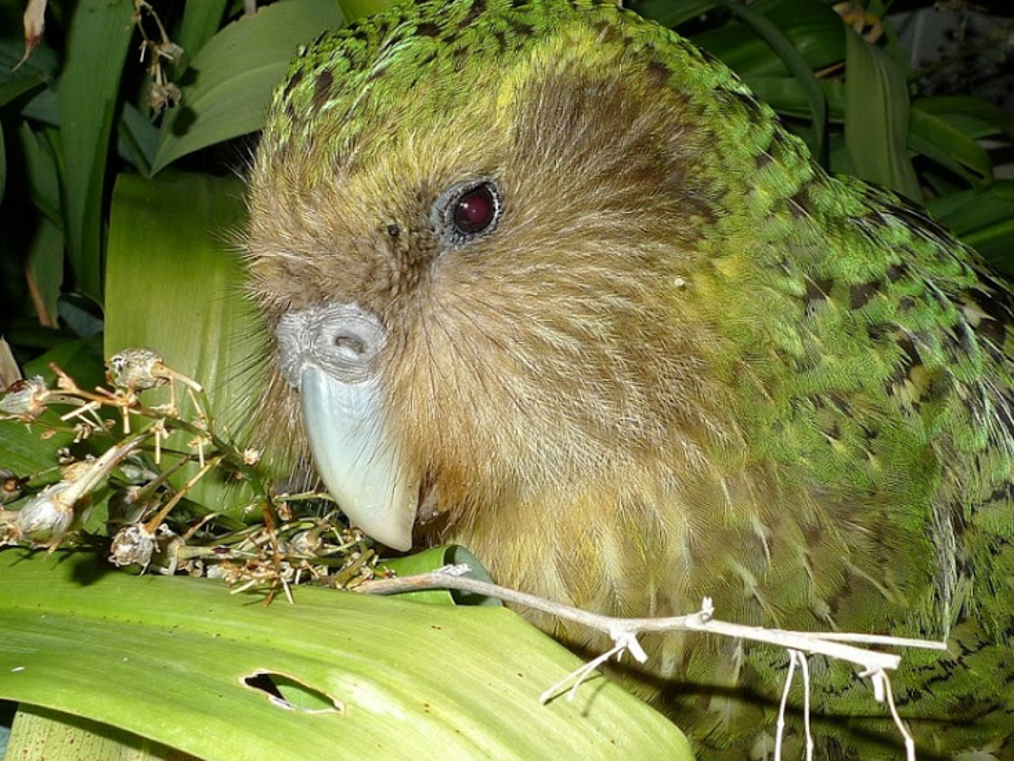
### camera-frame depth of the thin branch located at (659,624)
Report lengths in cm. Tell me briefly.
27.4 centimetres from the camera.

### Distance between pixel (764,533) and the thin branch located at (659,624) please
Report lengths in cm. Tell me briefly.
About 8.8 centimetres.

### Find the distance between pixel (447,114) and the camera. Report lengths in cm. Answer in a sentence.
It's roughly 32.1 centimetres from the lens.

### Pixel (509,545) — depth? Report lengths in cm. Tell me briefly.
Maybe 36.4 centimetres.

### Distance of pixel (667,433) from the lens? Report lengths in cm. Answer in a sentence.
That's 34.8 centimetres.

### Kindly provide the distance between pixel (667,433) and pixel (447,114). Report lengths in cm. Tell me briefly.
roughly 8.4 centimetres

